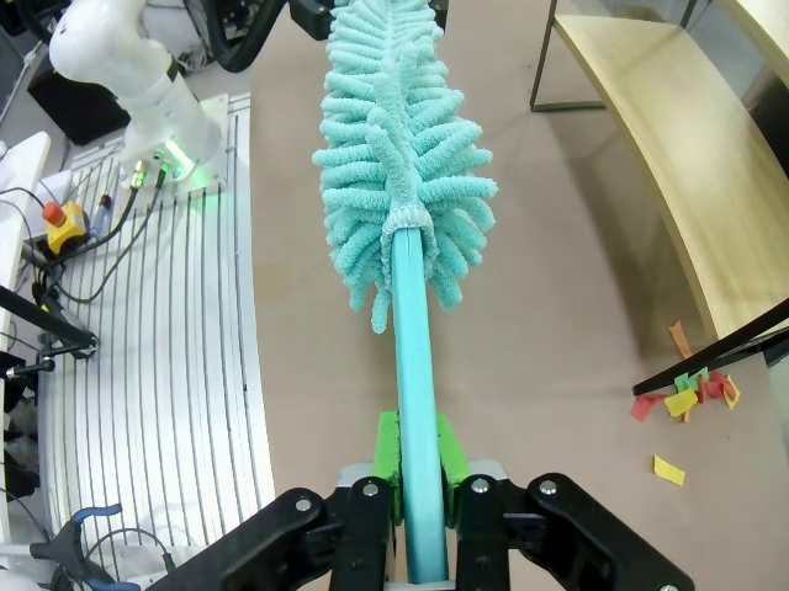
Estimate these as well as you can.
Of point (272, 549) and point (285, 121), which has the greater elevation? point (272, 549)
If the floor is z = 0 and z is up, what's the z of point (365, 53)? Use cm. 32.2 cm
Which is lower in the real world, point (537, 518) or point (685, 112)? point (685, 112)
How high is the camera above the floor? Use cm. 44.4 cm
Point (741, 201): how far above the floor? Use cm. 16.0 cm
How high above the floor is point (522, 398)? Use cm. 0.0 cm
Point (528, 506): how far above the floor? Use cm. 33.2 cm
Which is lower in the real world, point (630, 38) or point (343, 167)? point (630, 38)
